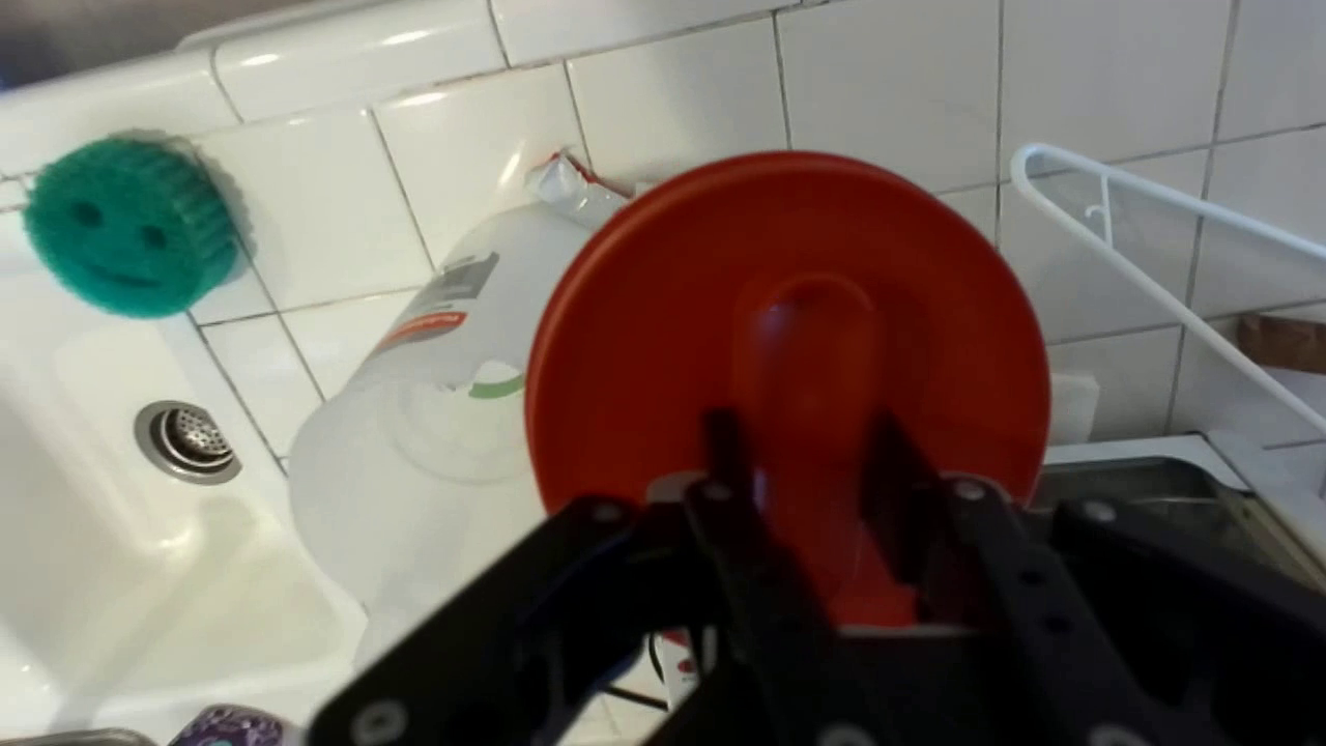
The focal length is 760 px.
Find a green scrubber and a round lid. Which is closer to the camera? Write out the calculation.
Green scrubber: at (130, 227), depth ≈ 42.2 cm
Round lid: at (633, 333), depth ≈ 15.7 cm
Compare the depths: 15.7 < 42.2
Answer: round lid
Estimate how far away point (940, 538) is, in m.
0.120
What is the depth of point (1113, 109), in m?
0.399
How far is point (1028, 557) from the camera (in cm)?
10.2
